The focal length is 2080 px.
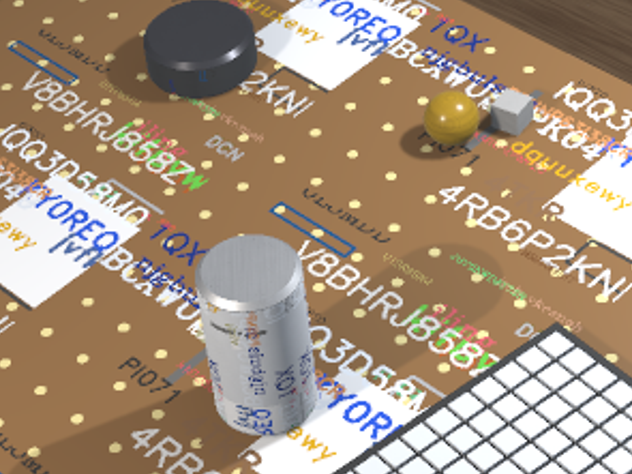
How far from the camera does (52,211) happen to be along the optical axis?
149.7 cm

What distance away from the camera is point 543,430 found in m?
1.295

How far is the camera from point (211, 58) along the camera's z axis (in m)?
1.552

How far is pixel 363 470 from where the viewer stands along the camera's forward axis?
1.282 m

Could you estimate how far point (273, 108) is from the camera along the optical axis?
1.559 meters

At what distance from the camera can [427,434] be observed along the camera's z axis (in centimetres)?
129.9

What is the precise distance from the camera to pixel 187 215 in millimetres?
1483

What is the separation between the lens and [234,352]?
127.4 centimetres

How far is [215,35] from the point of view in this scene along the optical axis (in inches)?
61.86

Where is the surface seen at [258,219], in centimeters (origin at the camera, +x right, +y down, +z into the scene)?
(-4.1, -1.2, 147.4)
